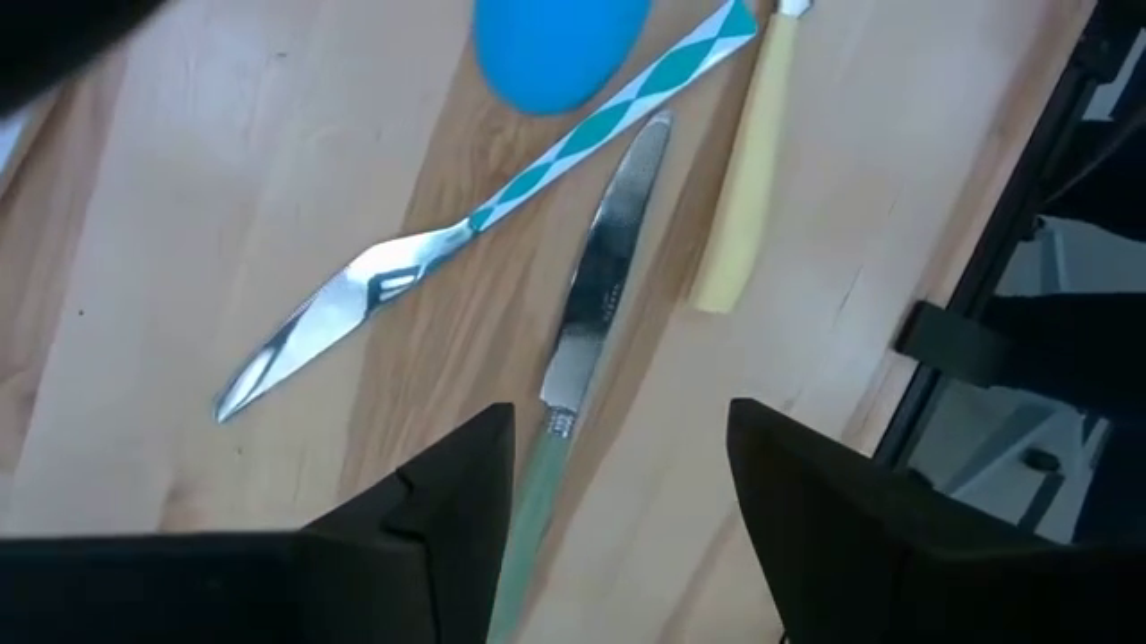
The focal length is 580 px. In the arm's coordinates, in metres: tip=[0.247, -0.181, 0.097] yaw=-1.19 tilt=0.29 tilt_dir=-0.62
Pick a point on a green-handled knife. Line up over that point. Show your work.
Green-handled knife: pixel (582, 340)
Where the gripper would land: (529, 321)
Offset right in the picture ≈ 0.020 m
Offset up in the picture ≈ -0.008 m
Picture right, in the arm's axes = (cos(yaw), sin(yaw)) = (cos(-1.19), sin(-1.19)) = (0.372, -0.928)
Picture up, in the arm's axes = (-sin(yaw), cos(yaw)) = (0.928, 0.372)
Move = offset right × picture right + offset up × picture up = 0.020 × (0.372, -0.928) + (-0.008) × (0.928, 0.372) = (0.000, -0.022) m
Target = tip + move = (0.247, -0.181) + (0.000, -0.022) = (0.247, -0.203) m
Length of the move = √(0.000² + (-0.022)²) = 0.022 m
Lined up already (within 0.02 m)? 0.022 ≥ 0.02, so no
